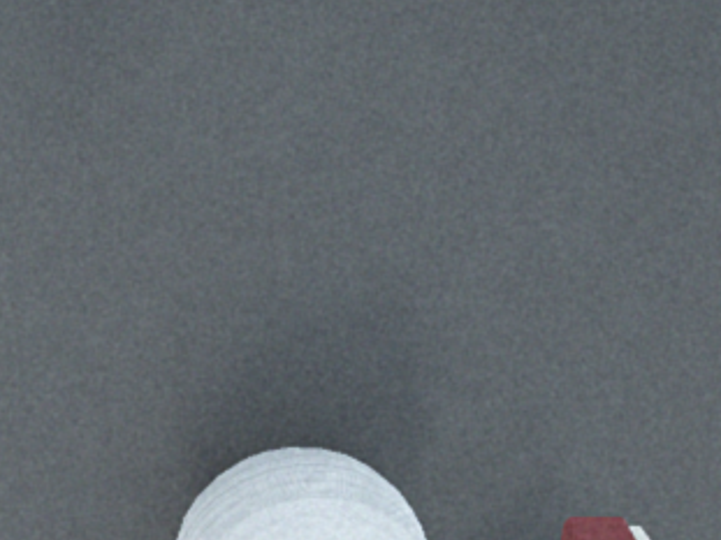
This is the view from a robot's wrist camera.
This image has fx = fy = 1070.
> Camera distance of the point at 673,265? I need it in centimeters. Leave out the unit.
19.9
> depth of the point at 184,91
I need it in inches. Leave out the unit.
6.7
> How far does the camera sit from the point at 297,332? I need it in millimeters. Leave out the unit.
187
